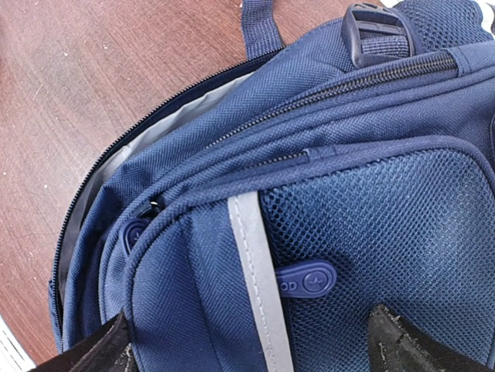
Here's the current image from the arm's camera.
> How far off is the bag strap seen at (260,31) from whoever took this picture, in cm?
15.9 centimetres.
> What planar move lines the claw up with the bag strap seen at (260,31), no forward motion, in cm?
The offset is 0.4 centimetres to the right and 11.9 centimetres up.
